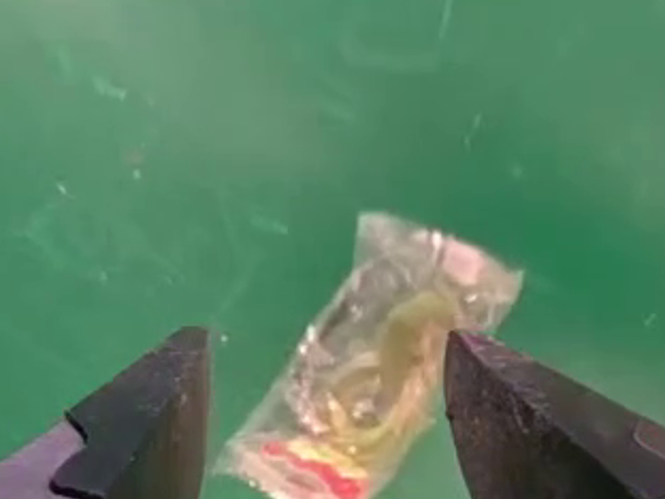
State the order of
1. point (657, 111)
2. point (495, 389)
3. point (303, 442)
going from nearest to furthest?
point (495, 389) → point (657, 111) → point (303, 442)

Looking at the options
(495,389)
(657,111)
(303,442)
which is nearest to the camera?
(495,389)

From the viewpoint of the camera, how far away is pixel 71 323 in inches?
7.17

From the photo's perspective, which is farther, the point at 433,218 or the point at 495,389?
the point at 433,218

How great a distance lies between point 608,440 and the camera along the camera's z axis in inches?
2.81

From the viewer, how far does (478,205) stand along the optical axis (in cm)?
15.7

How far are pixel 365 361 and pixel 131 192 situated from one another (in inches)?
2.87

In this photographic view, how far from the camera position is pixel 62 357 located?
184 mm

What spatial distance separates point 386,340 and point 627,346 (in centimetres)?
5.2

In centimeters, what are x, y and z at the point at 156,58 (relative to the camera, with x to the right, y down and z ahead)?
(-4.4, -4.8, 17.0)

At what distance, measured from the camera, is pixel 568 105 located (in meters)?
0.151

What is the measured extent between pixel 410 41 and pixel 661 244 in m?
0.069

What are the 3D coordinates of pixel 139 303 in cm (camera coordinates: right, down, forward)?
(-5.1, 1.4, 17.7)

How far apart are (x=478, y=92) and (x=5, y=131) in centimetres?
12.3

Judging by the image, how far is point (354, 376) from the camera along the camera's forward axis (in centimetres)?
16.6

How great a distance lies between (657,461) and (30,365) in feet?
0.544

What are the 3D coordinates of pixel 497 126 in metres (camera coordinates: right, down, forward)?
(0.036, -0.027, 0.155)

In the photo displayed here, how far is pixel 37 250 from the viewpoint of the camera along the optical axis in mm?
182

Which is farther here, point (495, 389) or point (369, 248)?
point (369, 248)

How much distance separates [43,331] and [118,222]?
39 mm

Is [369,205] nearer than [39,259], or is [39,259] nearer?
[369,205]

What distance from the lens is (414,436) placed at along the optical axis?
165mm

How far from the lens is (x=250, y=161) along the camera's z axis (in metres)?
0.167
